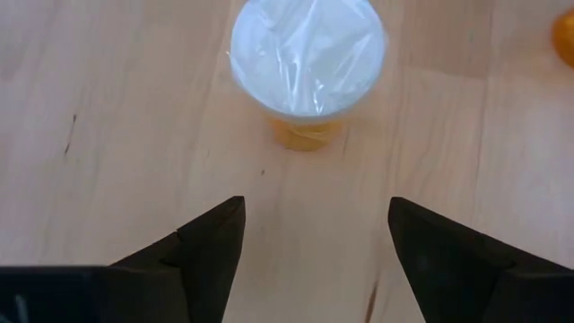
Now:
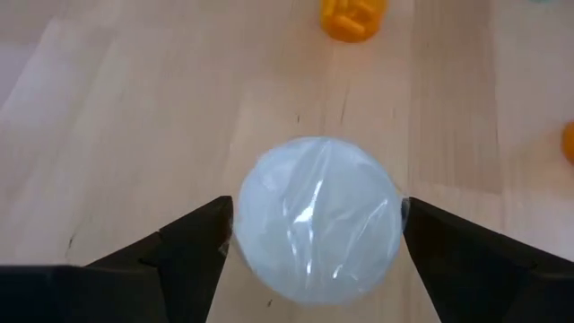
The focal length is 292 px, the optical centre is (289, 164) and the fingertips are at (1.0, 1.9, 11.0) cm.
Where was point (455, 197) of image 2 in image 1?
[441, 82]
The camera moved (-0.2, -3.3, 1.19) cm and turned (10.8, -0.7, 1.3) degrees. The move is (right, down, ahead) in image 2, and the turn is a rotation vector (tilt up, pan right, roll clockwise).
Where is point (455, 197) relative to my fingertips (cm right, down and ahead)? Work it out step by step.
Match in image 1: (441, 82)
Lens distortion: small
Without the rotation = (441, 82) rotated by (-10.8, 0.7, -1.3) degrees = (439, 135)
Disparity in y = 135 - 197 = -62 px
Pixels from centre = 135 - 164 = -29 px
Depth = (focal length * move down - pixels from centre * move ahead) / disparity = (292 * (-3.3) - (-29) * 1.19) / (-62) = (-963.6 - (-34.51)) / (-62) = -929.09 / (-62) = 15.0 cm
Right of the camera = (x - centre x) * depth / focal length = (455 - 289) * 15.0 / 292 = 8.5 cm
Down from the camera = (y - centre y) * depth / focal length = (197 - 164) * 15.0 / 292 = 1.7 cm
From the fingertips = (right, down, depth) - fingertips = (8.5, 1.7, 15.0) - (1.0, 1.9, 11.0) = (7.5, -0.2, 4.0) cm
Would the fingertips close on that exact spot? no
